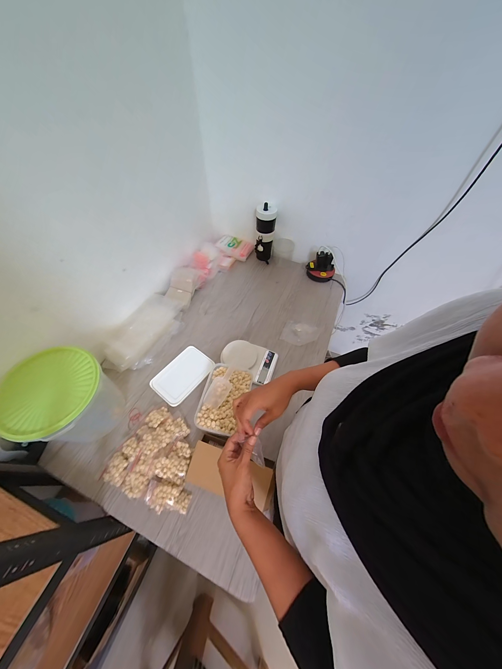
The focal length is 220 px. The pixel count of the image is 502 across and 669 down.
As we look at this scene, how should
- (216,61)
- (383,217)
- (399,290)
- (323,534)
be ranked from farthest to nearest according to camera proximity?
(399,290) > (383,217) > (216,61) > (323,534)

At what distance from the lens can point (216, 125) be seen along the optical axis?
75.1cm

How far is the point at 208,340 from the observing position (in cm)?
81.0

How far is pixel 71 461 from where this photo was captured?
581 mm

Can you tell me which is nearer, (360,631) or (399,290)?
(360,631)

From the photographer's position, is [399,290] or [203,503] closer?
[203,503]

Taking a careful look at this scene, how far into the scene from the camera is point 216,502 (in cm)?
54.1

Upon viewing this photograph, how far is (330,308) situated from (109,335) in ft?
2.699

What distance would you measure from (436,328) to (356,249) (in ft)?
3.006

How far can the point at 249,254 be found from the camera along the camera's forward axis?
104.9 centimetres

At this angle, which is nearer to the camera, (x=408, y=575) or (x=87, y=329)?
(x=408, y=575)

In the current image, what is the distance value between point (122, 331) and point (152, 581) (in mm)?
1178

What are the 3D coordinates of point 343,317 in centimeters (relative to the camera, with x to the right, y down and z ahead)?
(52.6, -9.7, 125.3)

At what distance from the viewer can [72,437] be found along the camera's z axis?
0.575 meters

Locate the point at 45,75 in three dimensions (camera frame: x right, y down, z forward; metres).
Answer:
(-0.593, -0.749, 0.634)

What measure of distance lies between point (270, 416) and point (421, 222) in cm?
102.9

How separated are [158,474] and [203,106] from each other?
3.532 ft

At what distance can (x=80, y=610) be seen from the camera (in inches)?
26.18

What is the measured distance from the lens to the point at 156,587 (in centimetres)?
100.5

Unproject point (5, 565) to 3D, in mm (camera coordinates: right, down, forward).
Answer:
(-356, 335, 319)

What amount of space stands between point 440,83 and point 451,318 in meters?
0.469

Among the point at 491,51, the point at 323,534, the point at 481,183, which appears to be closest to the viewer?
the point at 323,534

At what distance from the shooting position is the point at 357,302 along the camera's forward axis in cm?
112.8
